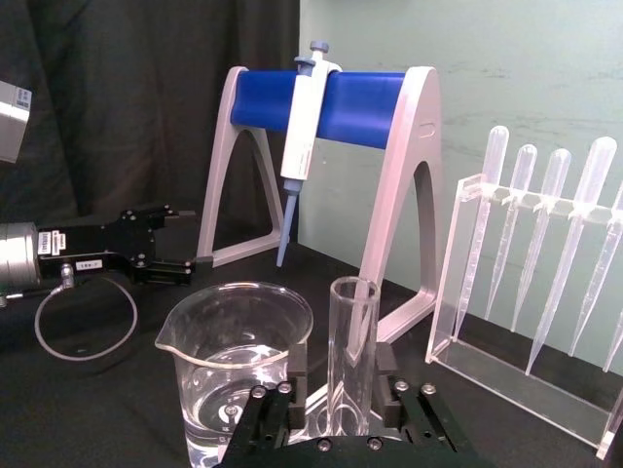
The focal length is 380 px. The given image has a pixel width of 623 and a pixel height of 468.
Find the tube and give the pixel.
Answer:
(350, 356)

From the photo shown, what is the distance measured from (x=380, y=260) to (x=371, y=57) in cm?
58.2

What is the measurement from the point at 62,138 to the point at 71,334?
43.1 cm

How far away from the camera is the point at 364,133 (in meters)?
0.367

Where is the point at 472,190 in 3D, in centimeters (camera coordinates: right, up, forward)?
(13.5, 3.7, 31.9)

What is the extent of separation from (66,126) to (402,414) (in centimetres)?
76.7

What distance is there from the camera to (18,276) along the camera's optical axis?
0.322 m

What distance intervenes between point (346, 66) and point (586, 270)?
606mm

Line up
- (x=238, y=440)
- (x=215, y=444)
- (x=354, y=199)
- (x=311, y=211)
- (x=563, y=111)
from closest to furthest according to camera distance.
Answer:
(x=238, y=440), (x=215, y=444), (x=563, y=111), (x=354, y=199), (x=311, y=211)

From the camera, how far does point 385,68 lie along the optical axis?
0.772 m

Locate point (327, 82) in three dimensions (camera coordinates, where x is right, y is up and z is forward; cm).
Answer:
(1.7, 15.7, 39.5)

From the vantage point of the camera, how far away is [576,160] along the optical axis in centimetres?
59.9

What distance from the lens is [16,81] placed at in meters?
0.602

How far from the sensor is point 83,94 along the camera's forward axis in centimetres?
68.7

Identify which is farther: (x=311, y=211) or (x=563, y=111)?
(x=311, y=211)

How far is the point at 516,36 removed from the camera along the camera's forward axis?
0.608 meters

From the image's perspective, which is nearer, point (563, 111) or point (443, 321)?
point (443, 321)

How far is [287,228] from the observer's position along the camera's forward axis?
1.405 ft
